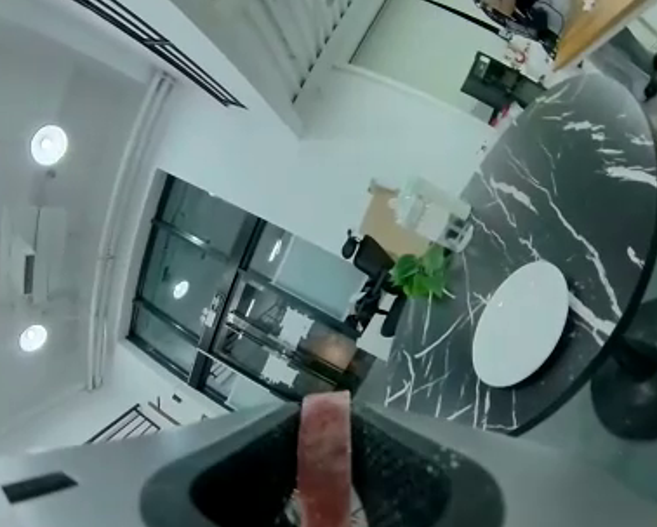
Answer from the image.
From the camera, how far is the meat at (327, 503) (metres)?
=> 0.08
From the camera, how far is the plate at (522, 326) (metres)?
=> 0.26
From the camera, how far is the spot at (256, 186) (metres)?
=> 3.57
From the camera, how far is the spot at (424, 84) (metres)?
=> 3.17
From the camera, how far is the spot at (426, 411) (metres)?
=> 0.37
From the camera, how far is the spot at (369, 376) (metres)?
=> 3.53
I want to know how far the spot at (216, 296) is from the camera. (in metres)
=> 4.06
What's the length of the vector from the meat at (327, 503) to the plate at (522, 326) (metres)?
=> 0.28
